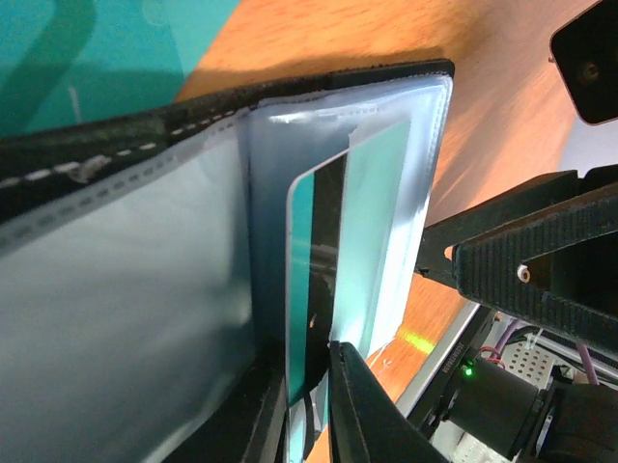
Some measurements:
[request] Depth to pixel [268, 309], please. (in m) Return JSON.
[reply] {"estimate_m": 0.086}
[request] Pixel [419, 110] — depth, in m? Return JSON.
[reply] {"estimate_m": 0.099}
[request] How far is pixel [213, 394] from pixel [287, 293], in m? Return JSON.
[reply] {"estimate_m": 0.033}
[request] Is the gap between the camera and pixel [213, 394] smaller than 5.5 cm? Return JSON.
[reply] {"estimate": false}
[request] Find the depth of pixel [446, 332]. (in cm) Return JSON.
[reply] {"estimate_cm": 29.0}
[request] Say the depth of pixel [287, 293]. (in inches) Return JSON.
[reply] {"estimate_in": 3.0}
